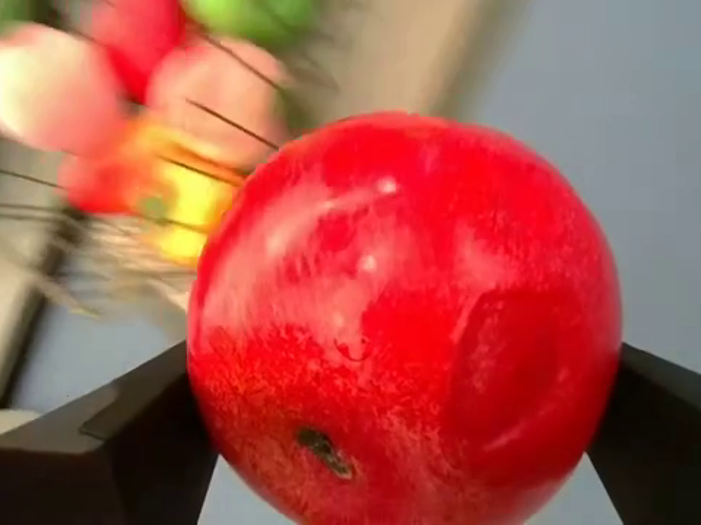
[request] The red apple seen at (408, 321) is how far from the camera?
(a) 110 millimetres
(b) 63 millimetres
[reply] (b) 63 millimetres
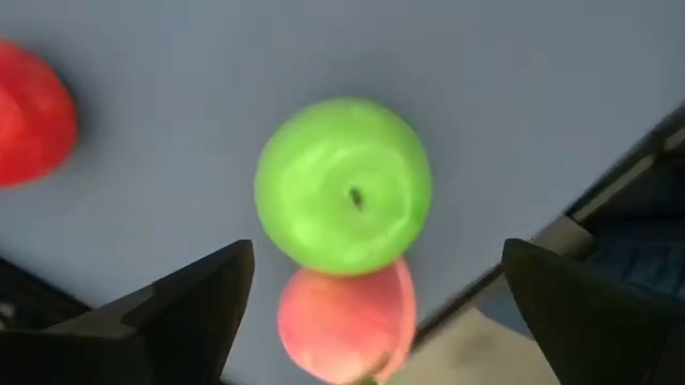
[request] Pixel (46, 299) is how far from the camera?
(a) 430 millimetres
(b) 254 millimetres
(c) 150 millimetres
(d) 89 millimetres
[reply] (b) 254 millimetres
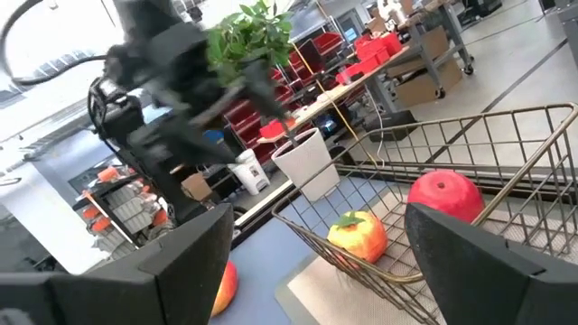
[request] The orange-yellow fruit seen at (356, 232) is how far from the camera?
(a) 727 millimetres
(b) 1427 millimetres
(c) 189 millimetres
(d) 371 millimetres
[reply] (d) 371 millimetres
